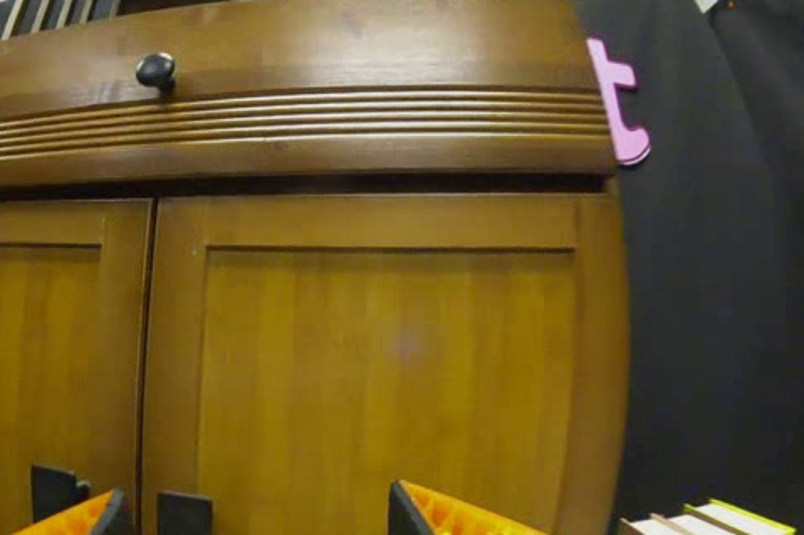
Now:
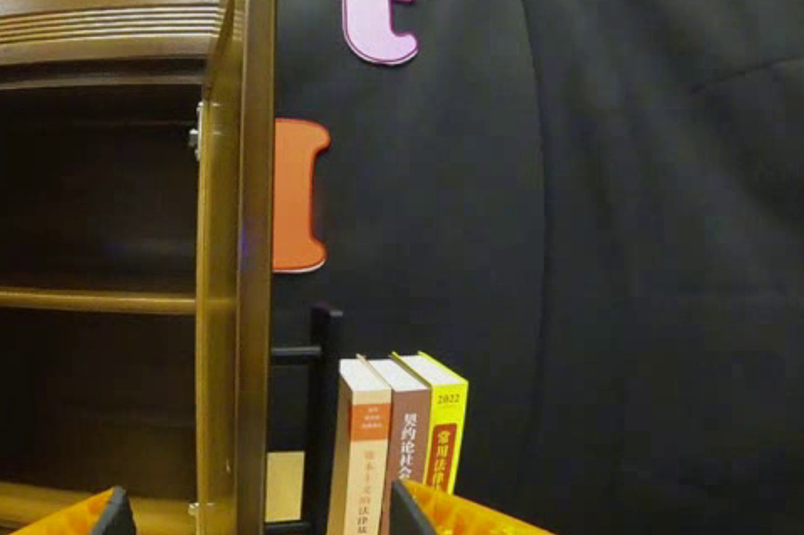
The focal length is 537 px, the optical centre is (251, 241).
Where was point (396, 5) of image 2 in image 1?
[623, 94]
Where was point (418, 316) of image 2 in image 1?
[674, 447]
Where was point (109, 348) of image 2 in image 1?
hidden
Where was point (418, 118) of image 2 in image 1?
[662, 223]
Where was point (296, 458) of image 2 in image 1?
out of view
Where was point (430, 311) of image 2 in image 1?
[680, 438]
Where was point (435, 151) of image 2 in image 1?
[687, 258]
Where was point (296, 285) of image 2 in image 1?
hidden
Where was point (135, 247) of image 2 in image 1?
hidden
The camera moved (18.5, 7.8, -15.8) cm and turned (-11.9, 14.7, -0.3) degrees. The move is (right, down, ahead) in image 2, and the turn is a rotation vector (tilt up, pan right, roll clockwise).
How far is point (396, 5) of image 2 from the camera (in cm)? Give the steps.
In image 1: (623, 94)
Lens distortion: too large to triangulate
Depth ≈ 104.7 cm
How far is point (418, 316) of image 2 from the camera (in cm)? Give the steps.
In image 1: (674, 447)
Lens distortion: too large to triangulate
Depth ≈ 102.6 cm
